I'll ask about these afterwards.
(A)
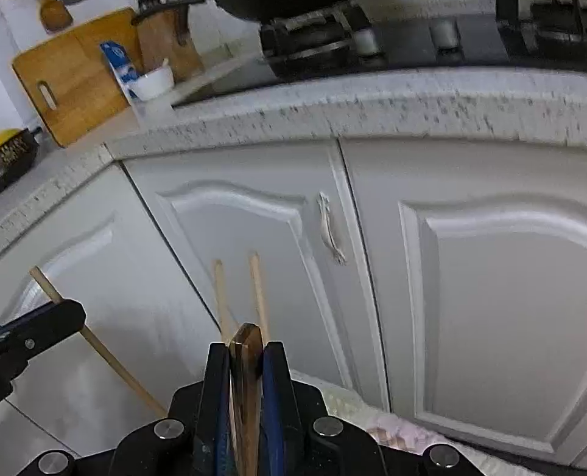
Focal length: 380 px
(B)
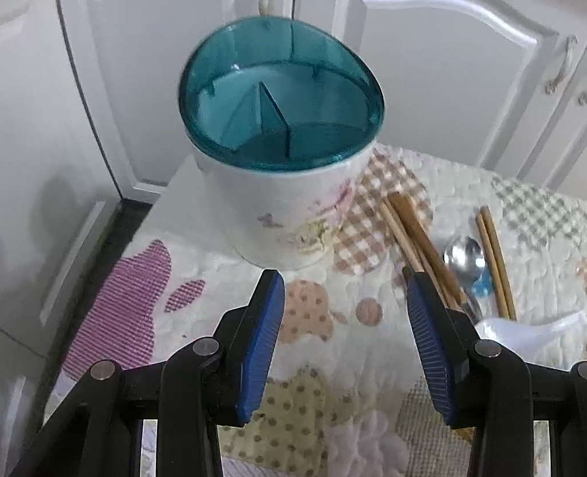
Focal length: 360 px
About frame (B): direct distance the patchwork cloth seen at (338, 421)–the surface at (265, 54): 24.6 centimetres
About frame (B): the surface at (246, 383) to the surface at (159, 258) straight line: 21.0 centimetres
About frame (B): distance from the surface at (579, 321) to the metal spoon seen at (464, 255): 13.0 centimetres
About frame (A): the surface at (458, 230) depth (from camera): 38.5 centimetres
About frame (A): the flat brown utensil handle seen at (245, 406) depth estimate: 11.1 centimetres
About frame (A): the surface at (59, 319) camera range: 16.2 centimetres
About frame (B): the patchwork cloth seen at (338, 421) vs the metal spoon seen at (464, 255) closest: the patchwork cloth
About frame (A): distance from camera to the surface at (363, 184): 41.7 centimetres
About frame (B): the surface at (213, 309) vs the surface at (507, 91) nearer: the surface at (213, 309)
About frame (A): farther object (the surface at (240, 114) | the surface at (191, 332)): the surface at (191, 332)
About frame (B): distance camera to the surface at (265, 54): 22.3 centimetres
